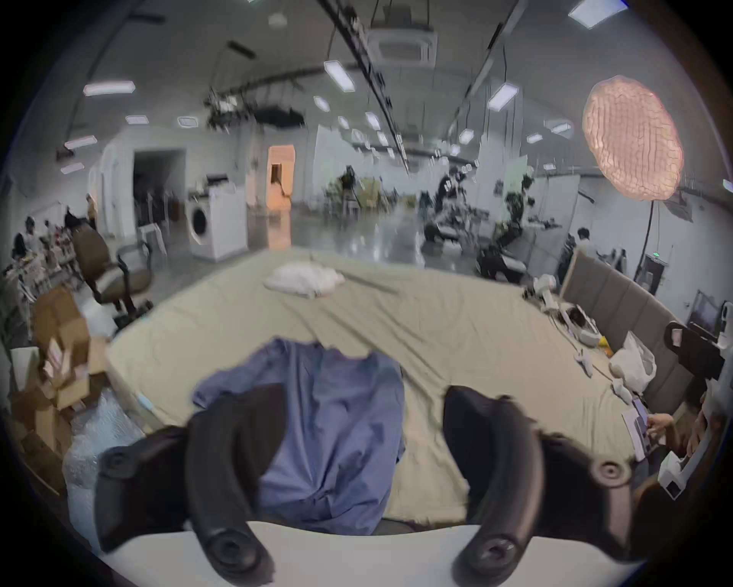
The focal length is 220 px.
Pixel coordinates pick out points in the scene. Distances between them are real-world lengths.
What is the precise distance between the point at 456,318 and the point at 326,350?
18.18 inches

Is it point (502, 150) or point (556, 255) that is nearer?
point (556, 255)

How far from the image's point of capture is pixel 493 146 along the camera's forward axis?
4.460 meters

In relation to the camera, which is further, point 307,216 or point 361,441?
point 307,216

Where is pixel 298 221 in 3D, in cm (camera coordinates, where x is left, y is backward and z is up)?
(138.1, -406.5, 146.2)

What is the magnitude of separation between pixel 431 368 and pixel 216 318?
0.622 metres

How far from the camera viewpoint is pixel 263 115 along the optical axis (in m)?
4.793

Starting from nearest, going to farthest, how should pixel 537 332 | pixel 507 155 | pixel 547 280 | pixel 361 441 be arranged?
pixel 361 441, pixel 537 332, pixel 547 280, pixel 507 155

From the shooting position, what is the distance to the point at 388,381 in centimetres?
42.2

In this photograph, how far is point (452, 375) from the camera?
47.6cm

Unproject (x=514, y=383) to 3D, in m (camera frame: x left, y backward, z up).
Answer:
(-0.396, -0.461, -0.237)

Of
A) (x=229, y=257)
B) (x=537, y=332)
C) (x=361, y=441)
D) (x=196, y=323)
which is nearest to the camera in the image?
(x=361, y=441)

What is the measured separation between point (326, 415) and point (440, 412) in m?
0.229

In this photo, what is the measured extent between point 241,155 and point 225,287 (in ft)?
26.377

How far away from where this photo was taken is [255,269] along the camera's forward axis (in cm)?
85.9

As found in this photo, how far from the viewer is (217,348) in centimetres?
44.9

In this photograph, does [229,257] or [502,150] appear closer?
[229,257]

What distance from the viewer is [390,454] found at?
0.281 metres

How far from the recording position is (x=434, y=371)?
483 mm

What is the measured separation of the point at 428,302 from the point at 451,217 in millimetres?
3852

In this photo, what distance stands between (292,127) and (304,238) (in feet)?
19.423

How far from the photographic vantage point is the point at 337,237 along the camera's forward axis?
10.678 ft

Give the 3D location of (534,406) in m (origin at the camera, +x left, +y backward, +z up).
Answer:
(-0.421, -0.389, -0.281)
